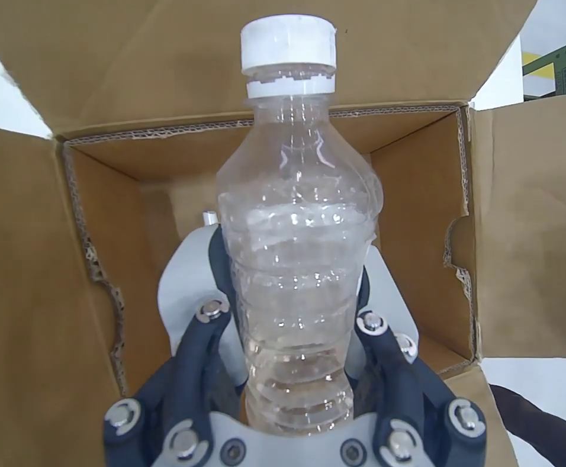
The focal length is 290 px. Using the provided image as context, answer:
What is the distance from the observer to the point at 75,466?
0.134 m

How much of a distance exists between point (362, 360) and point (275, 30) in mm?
100

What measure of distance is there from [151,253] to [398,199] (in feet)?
0.931

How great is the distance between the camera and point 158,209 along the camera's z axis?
0.326 metres

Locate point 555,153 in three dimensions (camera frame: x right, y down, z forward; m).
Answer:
(0.220, -0.066, 0.212)

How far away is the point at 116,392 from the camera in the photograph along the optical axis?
18.4cm

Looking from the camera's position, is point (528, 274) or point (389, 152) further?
point (389, 152)

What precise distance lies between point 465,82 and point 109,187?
292mm

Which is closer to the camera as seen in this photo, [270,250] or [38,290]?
[270,250]

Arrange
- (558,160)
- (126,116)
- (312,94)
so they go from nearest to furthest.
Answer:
(312,94), (126,116), (558,160)

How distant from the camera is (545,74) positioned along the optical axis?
124.6cm

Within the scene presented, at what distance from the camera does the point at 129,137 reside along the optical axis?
18.2 centimetres

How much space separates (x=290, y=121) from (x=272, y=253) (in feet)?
0.134

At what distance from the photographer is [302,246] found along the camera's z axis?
0.281ft

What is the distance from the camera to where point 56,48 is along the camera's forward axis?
0.126m

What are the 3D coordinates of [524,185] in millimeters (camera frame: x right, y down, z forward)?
(201, -41, 222)

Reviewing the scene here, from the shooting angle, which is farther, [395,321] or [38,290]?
[38,290]

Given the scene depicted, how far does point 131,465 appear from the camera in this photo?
0.201ft

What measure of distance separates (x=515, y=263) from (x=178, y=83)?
29.1cm

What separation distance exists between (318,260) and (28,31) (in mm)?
151

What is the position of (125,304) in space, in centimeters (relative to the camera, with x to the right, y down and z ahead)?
(-12.3, 5.5, 21.9)

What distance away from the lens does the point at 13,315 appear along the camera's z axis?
127mm

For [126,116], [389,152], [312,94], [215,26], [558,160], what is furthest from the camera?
[389,152]
